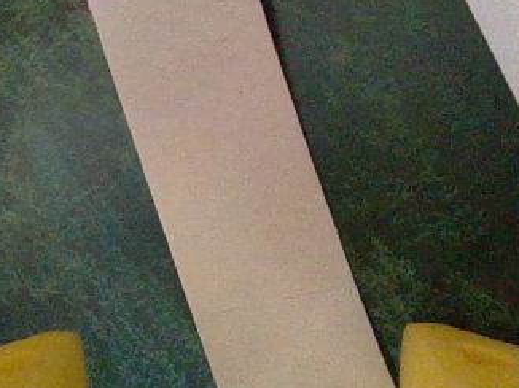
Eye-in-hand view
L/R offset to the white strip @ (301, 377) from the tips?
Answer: 1.0 cm right
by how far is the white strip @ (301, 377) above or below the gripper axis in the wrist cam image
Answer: 0.7 cm down
